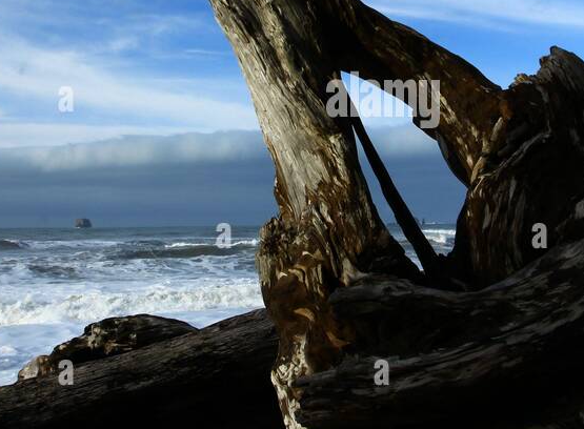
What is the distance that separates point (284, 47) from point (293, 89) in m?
0.21

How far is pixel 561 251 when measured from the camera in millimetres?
2986

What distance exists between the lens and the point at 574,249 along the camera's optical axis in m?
2.96

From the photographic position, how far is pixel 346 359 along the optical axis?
10.1 ft

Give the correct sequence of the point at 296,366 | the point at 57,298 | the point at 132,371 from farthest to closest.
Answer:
the point at 57,298 > the point at 132,371 > the point at 296,366

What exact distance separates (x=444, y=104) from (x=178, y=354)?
3.20 metres

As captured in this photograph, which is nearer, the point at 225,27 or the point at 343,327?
the point at 343,327

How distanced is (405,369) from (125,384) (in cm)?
340

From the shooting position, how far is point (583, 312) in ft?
9.25

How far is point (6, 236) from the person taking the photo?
221 ft

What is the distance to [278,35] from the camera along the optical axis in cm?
382

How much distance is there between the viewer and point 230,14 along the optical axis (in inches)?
157

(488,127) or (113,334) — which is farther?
(113,334)

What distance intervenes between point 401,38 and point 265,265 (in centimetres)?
118

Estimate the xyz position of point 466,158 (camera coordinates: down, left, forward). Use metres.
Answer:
(-0.24, -0.74, 3.47)

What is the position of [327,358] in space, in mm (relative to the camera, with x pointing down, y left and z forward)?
(553, -144, 3309)

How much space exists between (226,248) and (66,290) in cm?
1636

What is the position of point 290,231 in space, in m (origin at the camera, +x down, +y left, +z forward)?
(0.07, 0.00, 3.54)

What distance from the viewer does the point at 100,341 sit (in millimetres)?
6774

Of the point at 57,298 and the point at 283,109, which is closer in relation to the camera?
the point at 283,109

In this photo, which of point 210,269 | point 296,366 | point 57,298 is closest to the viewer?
point 296,366

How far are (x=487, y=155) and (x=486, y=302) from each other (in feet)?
2.18

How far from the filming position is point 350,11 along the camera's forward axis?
379 cm
